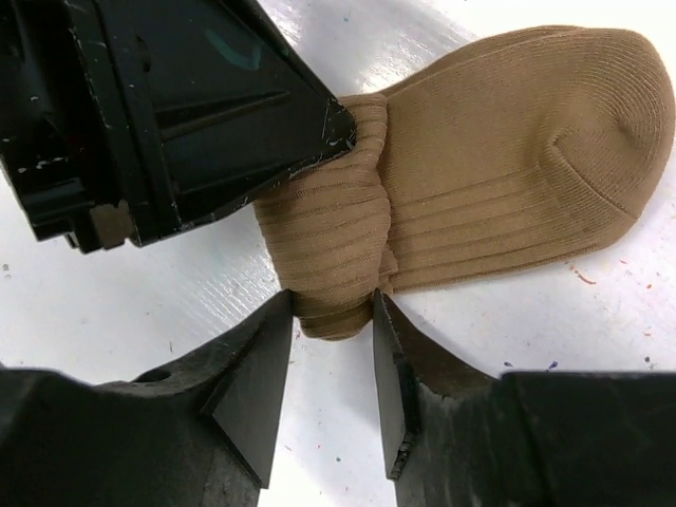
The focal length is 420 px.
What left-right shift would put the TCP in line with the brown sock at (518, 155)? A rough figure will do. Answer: 0.07m right
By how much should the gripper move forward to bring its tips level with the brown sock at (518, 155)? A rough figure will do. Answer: about 0.04m
